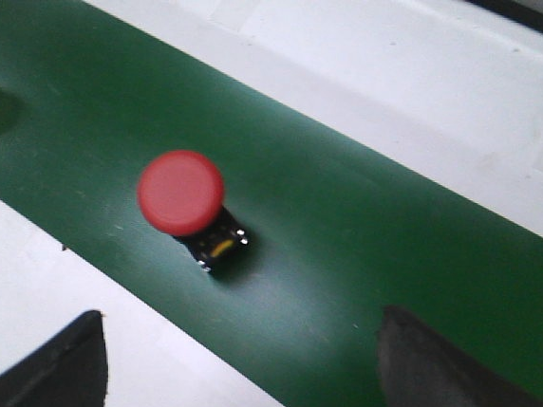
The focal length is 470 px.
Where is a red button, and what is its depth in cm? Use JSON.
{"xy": [180, 189], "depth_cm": 20.2}
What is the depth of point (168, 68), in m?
0.32
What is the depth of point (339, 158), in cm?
27.6
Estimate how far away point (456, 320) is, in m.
0.24
